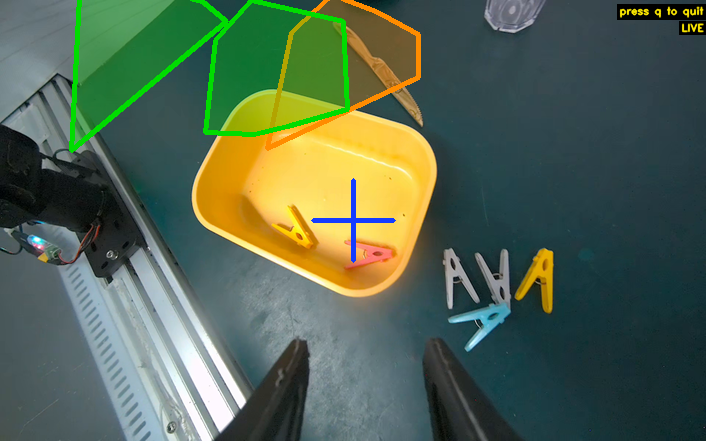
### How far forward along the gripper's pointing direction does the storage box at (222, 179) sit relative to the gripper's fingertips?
8.9 in.

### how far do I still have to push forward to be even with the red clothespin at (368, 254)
6.8 in.

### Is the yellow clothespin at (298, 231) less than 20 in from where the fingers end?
Yes.

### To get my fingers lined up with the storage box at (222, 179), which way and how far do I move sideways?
6.7 in left.

